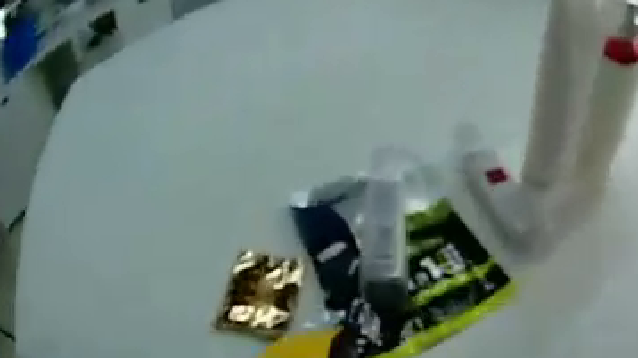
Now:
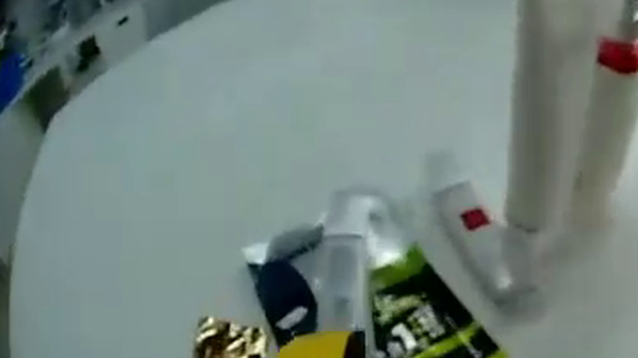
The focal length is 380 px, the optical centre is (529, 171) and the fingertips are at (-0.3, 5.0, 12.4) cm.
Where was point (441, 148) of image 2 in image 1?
[467, 121]
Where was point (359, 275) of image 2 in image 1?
[398, 213]
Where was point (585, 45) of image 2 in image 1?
[595, 43]
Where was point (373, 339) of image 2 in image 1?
[404, 269]
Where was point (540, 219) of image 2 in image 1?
[552, 178]
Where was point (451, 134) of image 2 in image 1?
[475, 113]
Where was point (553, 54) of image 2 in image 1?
[573, 51]
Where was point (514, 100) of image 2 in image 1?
[537, 86]
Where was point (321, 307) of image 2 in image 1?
[362, 238]
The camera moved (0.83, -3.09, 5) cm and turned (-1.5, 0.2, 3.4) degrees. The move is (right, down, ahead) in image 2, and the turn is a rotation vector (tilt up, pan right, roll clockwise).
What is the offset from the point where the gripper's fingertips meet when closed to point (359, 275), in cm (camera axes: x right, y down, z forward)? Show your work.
Match in image 1: (398, 213)
Lens distortion: too large to triangulate
Depth by eye ≈ 18.2 cm
Right of the camera ≈ -9.1 cm
Down from the camera ≈ 5.5 cm
From the fingertips = (right, down, depth) - fingertips = (-9.1, 5.5, 18.2) - (-0.3, 5.0, 12.4) = (-8.8, 0.5, 5.8) cm
Would closing now pinch that exact spot? no
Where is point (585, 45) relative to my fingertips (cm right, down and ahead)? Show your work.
Match in image 1: (595, 43)
Lens distortion: too large to triangulate
Depth by eye ≈ 15.5 cm
Right of the camera ≈ 2.4 cm
Down from the camera ≈ -5.4 cm
From the fingertips = (right, down, depth) - fingertips = (2.4, -5.4, 15.5) - (-0.3, 5.0, 12.4) = (2.7, -10.4, 3.1) cm
Would closing now pinch that exact spot? no
